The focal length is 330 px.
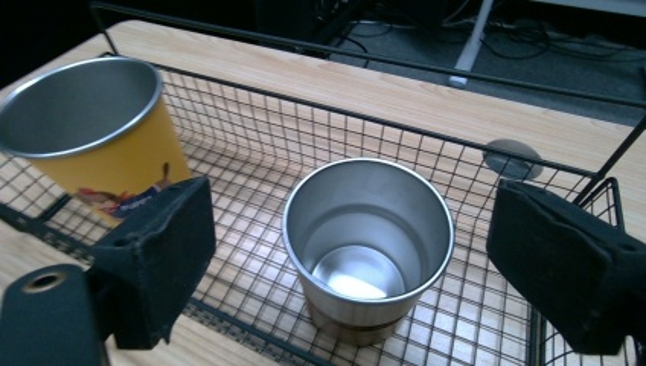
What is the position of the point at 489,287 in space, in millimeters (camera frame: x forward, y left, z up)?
(217, -110, -69)

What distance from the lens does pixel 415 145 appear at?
11.97 inches

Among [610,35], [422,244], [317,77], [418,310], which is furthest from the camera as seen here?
[610,35]

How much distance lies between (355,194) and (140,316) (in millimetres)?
148

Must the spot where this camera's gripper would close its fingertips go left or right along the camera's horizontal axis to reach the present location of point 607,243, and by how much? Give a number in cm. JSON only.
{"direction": "right", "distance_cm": 4.2}

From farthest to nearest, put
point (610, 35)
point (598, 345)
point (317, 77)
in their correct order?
point (610, 35) > point (317, 77) > point (598, 345)

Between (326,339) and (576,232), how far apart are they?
168 millimetres

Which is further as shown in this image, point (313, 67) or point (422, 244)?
point (313, 67)

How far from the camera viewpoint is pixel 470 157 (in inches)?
11.53

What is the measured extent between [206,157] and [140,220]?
250 mm

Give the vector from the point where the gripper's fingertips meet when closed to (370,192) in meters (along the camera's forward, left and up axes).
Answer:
(0.083, -0.020, 0.001)

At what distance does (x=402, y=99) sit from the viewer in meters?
0.346

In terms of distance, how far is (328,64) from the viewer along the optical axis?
1.290 ft

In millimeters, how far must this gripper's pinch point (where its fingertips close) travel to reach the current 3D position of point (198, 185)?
50

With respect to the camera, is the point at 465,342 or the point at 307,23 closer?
the point at 465,342

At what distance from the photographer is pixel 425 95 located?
0.349 m

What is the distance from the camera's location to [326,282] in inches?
8.69

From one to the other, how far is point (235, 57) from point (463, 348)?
38.8cm

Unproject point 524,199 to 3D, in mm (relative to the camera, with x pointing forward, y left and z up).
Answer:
(77, -47, -4)

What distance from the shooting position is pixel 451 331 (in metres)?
0.200

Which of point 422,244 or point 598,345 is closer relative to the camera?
point 598,345

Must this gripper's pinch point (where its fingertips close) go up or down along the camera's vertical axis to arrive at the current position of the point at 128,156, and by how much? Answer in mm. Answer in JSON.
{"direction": "up", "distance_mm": 20}

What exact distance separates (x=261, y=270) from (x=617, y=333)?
0.197 metres

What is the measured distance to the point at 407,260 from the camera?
206mm

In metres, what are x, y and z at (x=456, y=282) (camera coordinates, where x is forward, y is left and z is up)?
(0.220, -0.089, -0.067)

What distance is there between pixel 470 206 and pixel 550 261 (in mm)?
200

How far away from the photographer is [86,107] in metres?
0.215
